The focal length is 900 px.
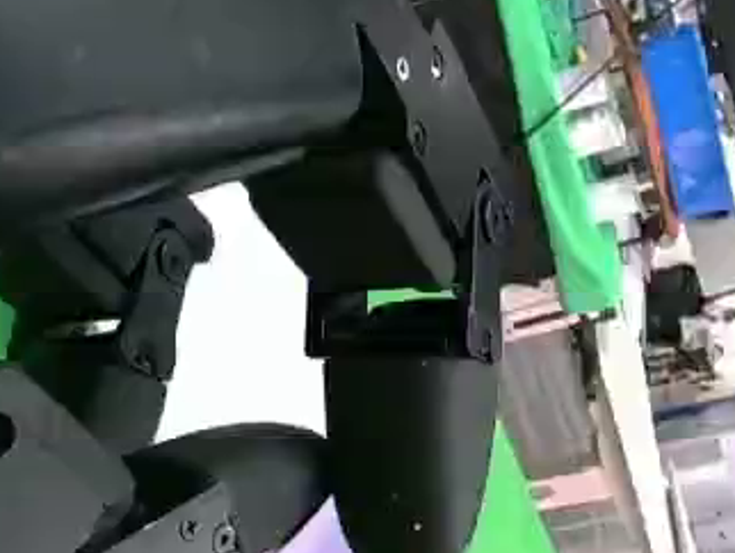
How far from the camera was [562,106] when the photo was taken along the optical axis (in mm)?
1054

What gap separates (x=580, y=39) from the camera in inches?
53.52

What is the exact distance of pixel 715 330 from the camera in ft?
19.97

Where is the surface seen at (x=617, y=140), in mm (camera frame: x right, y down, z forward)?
(302, -163, 1105)

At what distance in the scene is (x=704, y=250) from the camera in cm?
142.1

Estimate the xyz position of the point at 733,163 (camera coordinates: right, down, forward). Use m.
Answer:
(0.475, -0.146, 1.178)

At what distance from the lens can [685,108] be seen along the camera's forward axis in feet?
3.79

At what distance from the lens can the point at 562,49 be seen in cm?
118.6

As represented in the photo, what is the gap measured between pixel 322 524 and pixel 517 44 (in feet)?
2.62

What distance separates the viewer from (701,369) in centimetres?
612.1

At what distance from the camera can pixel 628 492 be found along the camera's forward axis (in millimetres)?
1331

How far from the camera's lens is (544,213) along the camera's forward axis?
1.11 m

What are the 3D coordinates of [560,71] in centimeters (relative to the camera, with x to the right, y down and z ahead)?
(22.5, -23.7, 107.5)
